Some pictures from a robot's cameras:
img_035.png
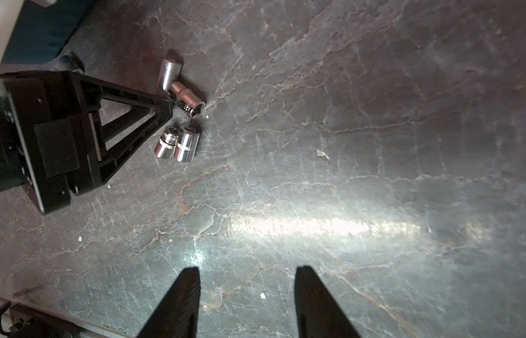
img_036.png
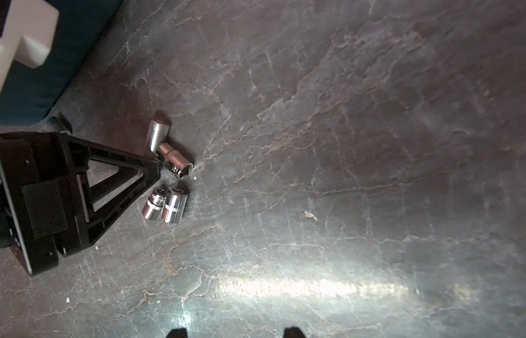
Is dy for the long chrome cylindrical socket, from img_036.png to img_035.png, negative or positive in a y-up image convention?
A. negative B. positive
B
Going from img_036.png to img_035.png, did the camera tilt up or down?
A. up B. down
B
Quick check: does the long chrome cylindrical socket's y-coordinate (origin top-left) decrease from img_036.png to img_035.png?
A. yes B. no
A
